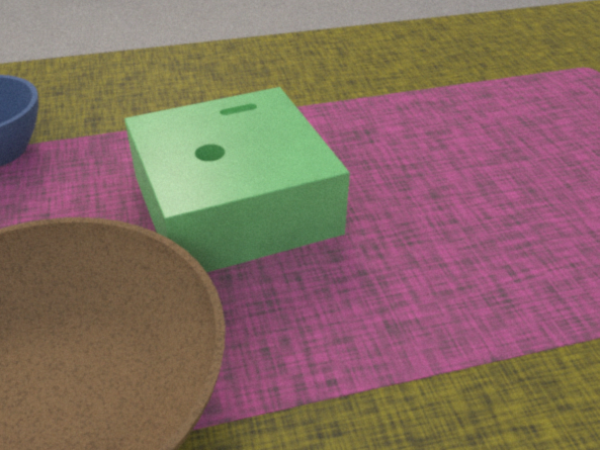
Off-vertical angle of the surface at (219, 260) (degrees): 0°
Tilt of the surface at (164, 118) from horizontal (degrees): 0°
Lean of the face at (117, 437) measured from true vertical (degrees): 90°
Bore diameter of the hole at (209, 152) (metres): 0.018 m
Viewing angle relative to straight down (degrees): 49°
